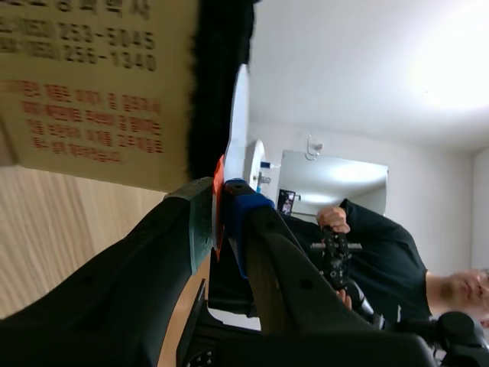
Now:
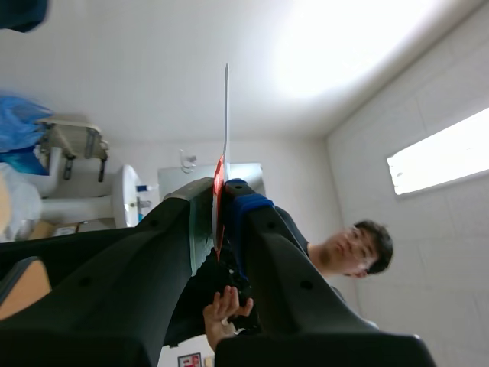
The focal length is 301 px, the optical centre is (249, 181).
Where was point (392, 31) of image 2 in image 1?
out of view
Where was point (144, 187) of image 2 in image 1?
[268, 164]
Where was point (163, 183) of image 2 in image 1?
[286, 164]
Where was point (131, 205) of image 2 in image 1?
[253, 178]
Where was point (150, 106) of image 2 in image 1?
[294, 89]
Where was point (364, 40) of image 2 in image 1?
out of view
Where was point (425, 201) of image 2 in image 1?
out of view
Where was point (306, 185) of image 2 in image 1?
[434, 202]
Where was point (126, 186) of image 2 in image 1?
[254, 160]
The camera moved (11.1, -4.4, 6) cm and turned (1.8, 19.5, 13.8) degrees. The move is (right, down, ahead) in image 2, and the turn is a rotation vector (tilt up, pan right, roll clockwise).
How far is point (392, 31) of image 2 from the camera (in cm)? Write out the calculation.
Match in image 1: out of view, so can't triangulate
Depth ≈ 140.8 cm
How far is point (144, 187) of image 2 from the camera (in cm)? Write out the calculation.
Match in image 1: (268, 164)
Lens distortion: small
Without the rotation = (268, 164) rotated by (-1.8, -19.5, -13.8) degrees = (161, 182)
Shift in x = 161 − 144 = 17 px
Pixels from centre = 161 − 249 = -88 px
Depth = (focal length × move right − pixels from centre × move ahead) / shift = (301 × 11.1 − (-88) × 6) / 17 = (3341.1 − (-528)) / 17 = 3869.1 / 17 = 227.6 cm
